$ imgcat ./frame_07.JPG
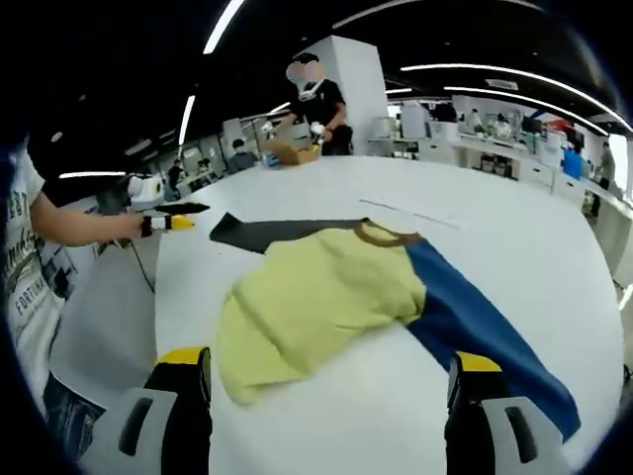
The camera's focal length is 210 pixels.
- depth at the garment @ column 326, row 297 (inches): 11
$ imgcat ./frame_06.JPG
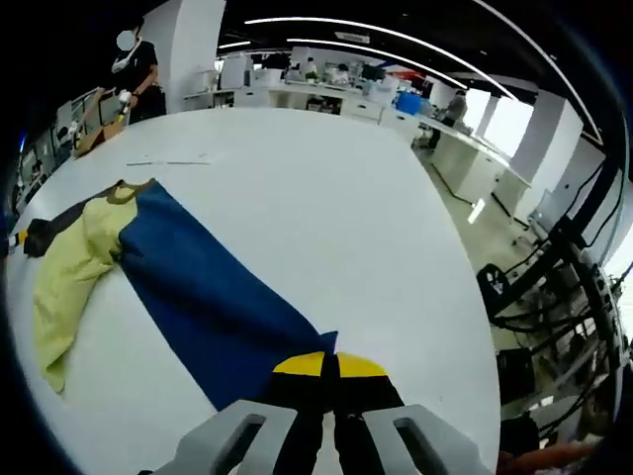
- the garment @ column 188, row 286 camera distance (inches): 6
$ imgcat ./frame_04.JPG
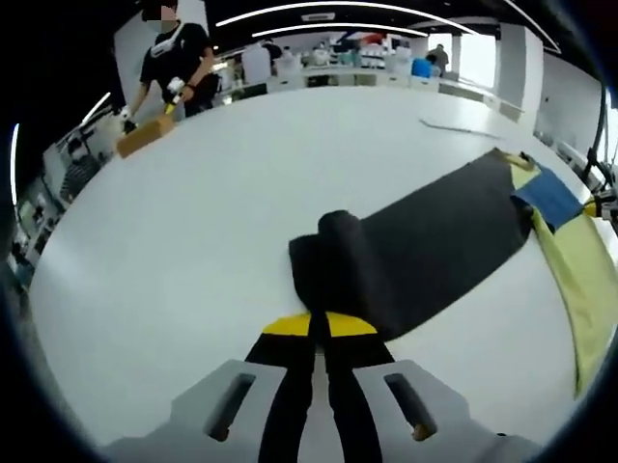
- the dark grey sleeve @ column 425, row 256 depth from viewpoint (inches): 6
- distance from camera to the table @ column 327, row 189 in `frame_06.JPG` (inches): 12
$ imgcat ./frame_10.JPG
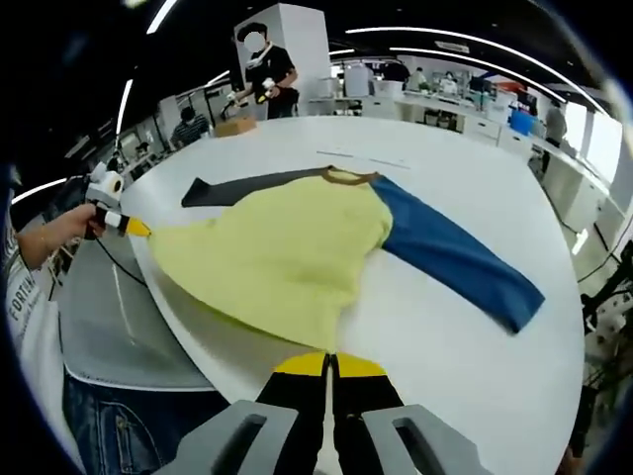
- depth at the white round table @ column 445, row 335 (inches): 8
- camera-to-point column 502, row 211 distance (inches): 13
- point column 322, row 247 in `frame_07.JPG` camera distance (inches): 15
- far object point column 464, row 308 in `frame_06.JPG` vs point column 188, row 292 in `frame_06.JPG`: point column 464, row 308 in `frame_06.JPG`
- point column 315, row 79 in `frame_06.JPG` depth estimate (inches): 144
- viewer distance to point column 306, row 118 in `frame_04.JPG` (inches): 17
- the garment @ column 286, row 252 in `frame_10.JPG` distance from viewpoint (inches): 11
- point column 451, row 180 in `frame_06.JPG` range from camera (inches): 90
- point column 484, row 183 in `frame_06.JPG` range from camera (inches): 78
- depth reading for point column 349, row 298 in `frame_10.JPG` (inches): 9
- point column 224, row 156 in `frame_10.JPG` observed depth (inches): 29
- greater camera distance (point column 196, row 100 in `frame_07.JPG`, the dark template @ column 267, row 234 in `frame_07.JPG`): point column 196, row 100 in `frame_07.JPG`
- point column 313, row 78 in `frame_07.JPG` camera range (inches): 48
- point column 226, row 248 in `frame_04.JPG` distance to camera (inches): 7
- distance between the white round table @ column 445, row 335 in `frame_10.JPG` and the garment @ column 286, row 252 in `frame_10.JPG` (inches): 9
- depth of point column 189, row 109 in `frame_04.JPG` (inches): 33
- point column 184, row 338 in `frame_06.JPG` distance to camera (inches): 5
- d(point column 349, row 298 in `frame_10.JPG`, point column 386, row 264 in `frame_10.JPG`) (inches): 3
